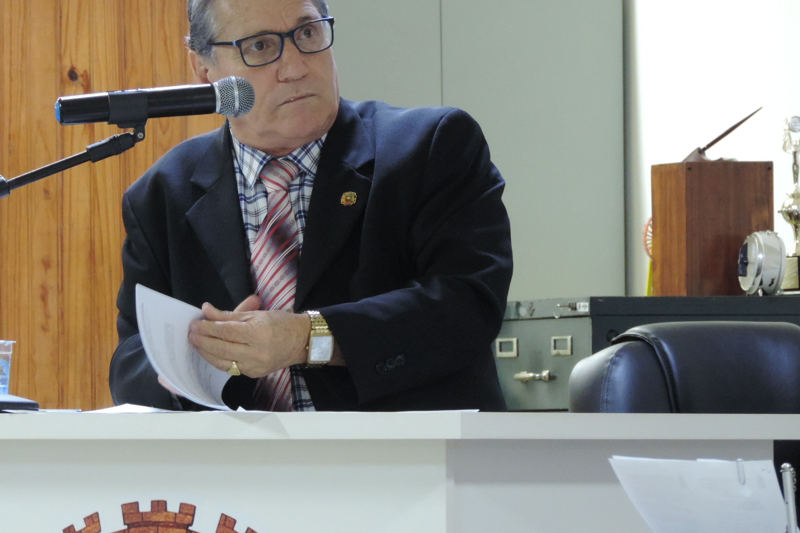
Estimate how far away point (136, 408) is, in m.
8.963
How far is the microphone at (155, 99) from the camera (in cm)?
900.0
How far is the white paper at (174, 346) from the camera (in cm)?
898.0
